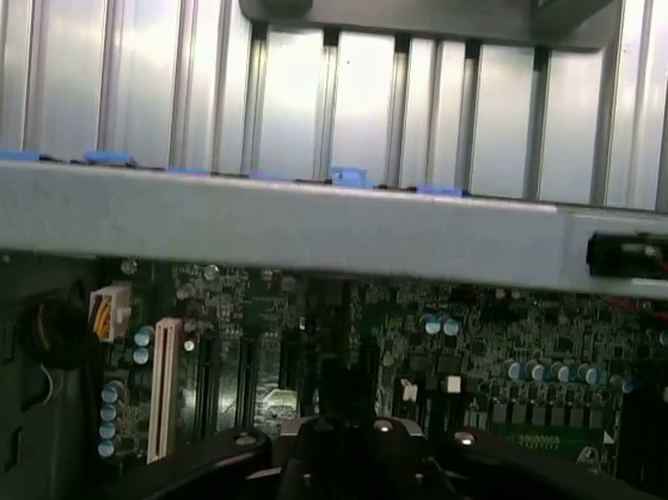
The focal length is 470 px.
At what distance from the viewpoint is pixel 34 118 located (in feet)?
0.811

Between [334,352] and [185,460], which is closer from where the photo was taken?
[185,460]

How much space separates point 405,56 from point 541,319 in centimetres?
16.1

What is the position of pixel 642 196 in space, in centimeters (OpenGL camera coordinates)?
(17.7, 3.1, -27.3)

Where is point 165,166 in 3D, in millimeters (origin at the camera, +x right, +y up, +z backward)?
(-92, 46, -253)

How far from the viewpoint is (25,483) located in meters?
0.189

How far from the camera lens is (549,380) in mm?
252

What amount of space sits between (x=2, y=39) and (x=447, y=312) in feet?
0.918

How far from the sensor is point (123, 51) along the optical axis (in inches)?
9.79

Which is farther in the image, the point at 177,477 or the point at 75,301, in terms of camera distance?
the point at 75,301

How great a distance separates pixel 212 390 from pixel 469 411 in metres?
0.134

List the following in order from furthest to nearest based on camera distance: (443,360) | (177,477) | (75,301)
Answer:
(443,360) → (75,301) → (177,477)

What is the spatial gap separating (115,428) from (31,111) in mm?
175

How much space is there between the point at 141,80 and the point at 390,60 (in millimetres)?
137

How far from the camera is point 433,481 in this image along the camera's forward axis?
0.085 m

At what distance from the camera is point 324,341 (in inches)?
9.60

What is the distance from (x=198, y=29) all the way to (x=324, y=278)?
152mm

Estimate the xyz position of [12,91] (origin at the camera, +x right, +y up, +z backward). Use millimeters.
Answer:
(-175, 86, -246)

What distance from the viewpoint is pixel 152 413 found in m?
0.229

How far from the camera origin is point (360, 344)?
0.803ft

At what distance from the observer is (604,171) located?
10.68 inches

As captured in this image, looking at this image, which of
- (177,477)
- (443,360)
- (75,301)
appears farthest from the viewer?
(443,360)

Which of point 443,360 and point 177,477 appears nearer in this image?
point 177,477
